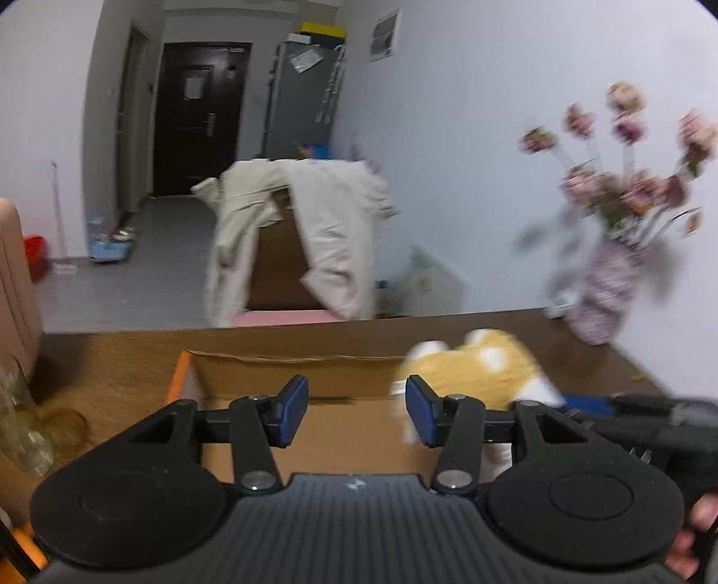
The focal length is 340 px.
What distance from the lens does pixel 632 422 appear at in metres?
0.107

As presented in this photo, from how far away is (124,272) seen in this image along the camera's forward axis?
1.995 meters

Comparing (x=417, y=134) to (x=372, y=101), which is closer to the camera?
(x=417, y=134)

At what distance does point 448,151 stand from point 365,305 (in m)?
0.745

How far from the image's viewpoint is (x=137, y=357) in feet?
1.252

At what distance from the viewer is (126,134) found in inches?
101.95

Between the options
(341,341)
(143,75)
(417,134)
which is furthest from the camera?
(143,75)

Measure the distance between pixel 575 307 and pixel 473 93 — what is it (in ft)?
2.944

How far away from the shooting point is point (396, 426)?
36.7 centimetres

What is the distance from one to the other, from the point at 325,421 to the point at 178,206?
3.929 metres

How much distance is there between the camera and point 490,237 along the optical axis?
1.076 m

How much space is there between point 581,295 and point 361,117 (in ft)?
6.233

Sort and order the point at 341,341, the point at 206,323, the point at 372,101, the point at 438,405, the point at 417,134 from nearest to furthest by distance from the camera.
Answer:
the point at 438,405 → the point at 341,341 → the point at 417,134 → the point at 206,323 → the point at 372,101

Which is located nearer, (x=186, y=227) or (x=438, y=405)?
(x=438, y=405)

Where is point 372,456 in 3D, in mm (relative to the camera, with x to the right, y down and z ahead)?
(15, 164, 326)

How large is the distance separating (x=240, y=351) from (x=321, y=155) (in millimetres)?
2328

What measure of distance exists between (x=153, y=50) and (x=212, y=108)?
116.9cm

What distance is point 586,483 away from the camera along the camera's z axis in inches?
1.90

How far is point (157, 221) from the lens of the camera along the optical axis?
2971 millimetres

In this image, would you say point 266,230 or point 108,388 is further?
point 266,230

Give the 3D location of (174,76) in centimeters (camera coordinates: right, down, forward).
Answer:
(-230.4, -280.0, 303.4)

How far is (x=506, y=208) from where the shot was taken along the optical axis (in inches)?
39.22

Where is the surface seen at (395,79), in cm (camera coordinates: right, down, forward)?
(20.7, -124.1, 158.9)
